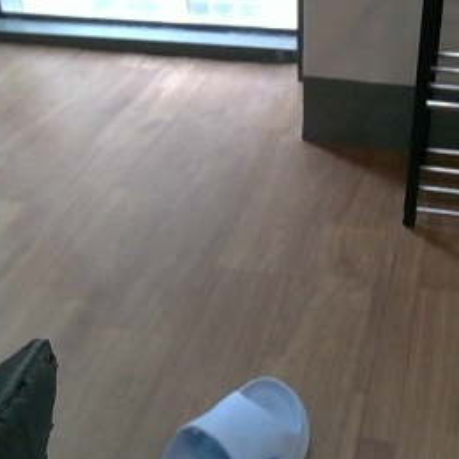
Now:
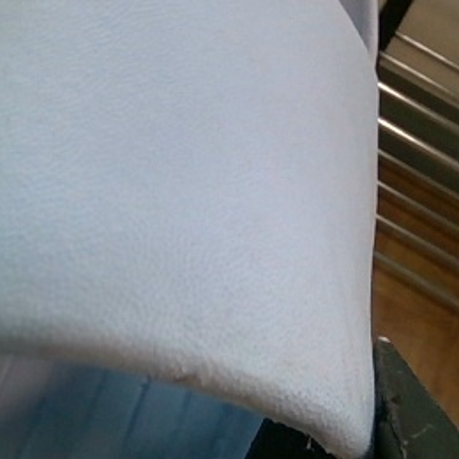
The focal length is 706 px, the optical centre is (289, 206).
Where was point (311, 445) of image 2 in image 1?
on the gripper
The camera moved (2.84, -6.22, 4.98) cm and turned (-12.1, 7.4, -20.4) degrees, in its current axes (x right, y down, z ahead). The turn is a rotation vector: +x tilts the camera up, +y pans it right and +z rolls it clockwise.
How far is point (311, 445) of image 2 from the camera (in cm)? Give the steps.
Match in image 1: it moves with the camera, so can't triangulate
Depth by eye: about 7.2 cm
